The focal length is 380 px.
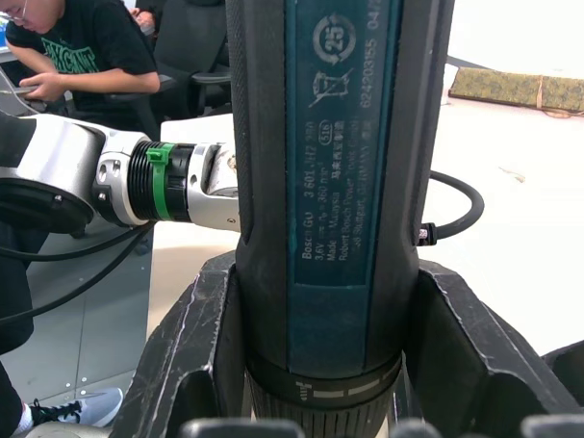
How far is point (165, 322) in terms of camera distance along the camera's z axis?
0.207ft

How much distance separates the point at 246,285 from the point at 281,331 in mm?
11

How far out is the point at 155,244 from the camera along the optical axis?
13.85 inches

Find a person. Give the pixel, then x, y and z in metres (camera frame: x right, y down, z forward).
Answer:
(73, 51), at (-0.709, -0.543, 1.222)

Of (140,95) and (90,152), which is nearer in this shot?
(90,152)

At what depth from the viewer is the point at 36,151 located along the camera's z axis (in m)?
0.23

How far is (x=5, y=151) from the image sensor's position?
22.5 centimetres

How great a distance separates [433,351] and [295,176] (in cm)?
4.1

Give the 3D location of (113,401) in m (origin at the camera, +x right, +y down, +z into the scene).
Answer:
(-0.458, 0.468, 0.960)

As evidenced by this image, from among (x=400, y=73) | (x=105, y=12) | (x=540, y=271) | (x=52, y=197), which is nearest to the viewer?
(x=400, y=73)

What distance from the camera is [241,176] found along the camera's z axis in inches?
2.63

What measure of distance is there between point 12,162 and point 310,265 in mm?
236

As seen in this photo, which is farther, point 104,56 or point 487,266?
point 104,56

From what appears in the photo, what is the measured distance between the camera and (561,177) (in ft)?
1.33

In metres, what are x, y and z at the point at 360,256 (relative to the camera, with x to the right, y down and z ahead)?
(0.012, 0.006, 0.064)

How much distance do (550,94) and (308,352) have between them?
0.68 meters

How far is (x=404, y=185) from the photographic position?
0.06 m

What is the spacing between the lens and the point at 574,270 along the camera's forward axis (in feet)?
0.94
